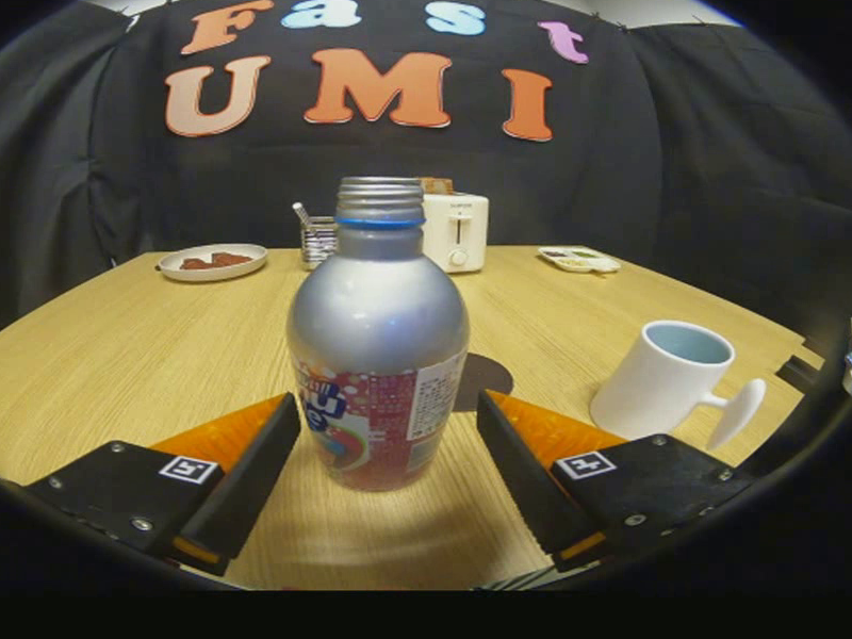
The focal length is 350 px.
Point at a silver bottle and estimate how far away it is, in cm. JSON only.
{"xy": [378, 341], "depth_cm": 10.2}
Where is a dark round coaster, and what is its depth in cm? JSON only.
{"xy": [486, 378], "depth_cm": 25.0}
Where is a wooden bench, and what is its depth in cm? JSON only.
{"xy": [112, 362], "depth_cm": 25.5}
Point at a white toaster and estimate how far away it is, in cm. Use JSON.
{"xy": [457, 230], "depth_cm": 54.3}
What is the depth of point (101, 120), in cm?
59.6
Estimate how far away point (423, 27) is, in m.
0.603
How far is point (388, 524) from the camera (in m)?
0.124
